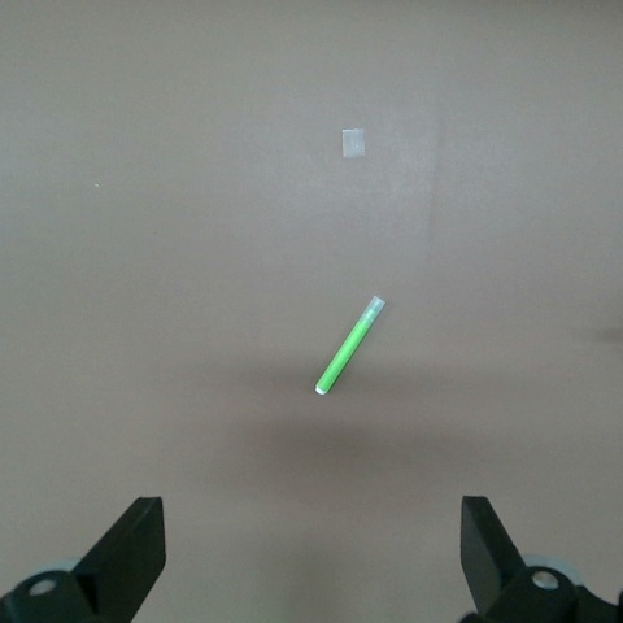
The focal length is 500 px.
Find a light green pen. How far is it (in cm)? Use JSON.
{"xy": [377, 304], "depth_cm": 57.6}
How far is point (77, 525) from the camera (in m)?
0.641
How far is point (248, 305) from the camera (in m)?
0.592
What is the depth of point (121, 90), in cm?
57.1
